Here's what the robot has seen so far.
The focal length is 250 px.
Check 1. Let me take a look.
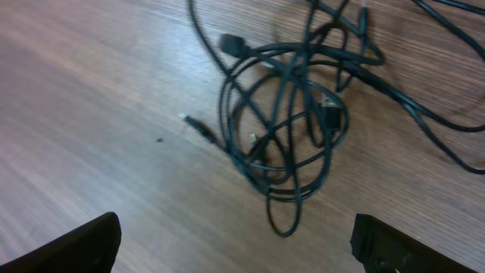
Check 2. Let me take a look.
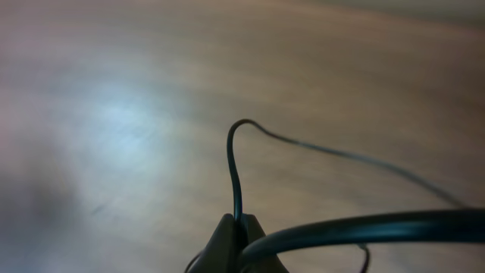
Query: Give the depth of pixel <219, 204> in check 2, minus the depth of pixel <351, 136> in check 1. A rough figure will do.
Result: 131 mm
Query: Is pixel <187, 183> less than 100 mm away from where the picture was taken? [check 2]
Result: no
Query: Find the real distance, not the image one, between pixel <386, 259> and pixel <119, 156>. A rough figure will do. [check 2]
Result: 378 mm
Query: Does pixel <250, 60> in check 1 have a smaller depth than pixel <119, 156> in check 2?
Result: yes
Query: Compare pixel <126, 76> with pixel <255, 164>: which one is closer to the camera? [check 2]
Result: pixel <255, 164>
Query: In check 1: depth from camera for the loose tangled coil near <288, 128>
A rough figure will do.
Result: 213 mm
